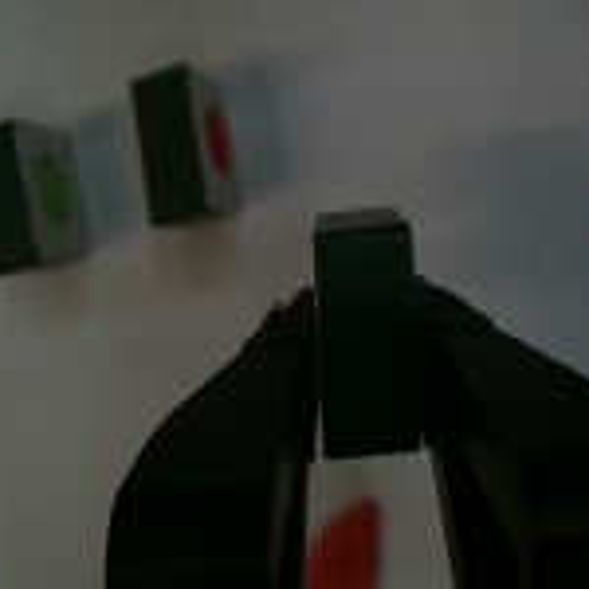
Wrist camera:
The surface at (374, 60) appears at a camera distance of 25 centimetres.
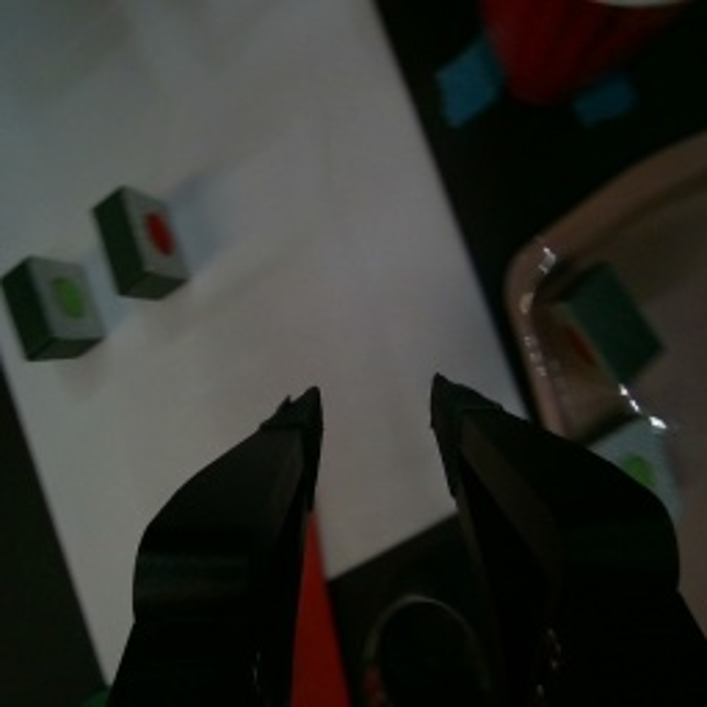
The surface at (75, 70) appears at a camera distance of 27 centimetres.
